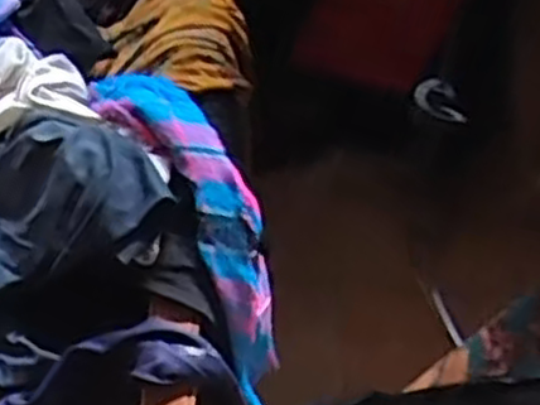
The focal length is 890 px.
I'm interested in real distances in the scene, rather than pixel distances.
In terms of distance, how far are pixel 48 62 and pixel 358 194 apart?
823mm

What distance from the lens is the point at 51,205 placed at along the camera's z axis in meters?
0.75

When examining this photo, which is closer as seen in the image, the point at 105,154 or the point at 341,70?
the point at 105,154

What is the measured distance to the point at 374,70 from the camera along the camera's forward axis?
1283 millimetres

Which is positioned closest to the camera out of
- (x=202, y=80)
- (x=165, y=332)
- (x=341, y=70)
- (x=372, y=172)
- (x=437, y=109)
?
(x=437, y=109)

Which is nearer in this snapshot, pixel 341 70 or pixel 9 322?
pixel 9 322

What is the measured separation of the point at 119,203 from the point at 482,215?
90.0 cm

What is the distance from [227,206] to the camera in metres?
0.75

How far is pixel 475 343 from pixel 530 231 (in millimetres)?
1158

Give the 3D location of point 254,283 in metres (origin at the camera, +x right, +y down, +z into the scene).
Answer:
(-0.014, 0.070, 0.772)

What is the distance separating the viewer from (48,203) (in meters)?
0.75

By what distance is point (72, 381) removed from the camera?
74.4 centimetres

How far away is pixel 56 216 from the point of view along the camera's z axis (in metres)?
0.74

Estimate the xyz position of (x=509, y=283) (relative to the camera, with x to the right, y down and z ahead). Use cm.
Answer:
(41.7, 14.4, 164.1)

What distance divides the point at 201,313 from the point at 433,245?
924 mm

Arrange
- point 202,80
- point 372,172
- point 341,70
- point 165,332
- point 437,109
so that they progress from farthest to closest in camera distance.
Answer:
1. point 372,172
2. point 341,70
3. point 202,80
4. point 165,332
5. point 437,109

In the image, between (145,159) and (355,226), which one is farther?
(355,226)

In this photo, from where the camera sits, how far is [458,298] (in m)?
1.68

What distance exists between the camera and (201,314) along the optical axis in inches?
29.50

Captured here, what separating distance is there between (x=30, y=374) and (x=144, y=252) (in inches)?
6.00

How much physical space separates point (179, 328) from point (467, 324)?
3.449ft

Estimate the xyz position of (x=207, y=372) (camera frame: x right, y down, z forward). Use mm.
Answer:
(-50, 138, 715)

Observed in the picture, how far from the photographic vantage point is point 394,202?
60.94 inches
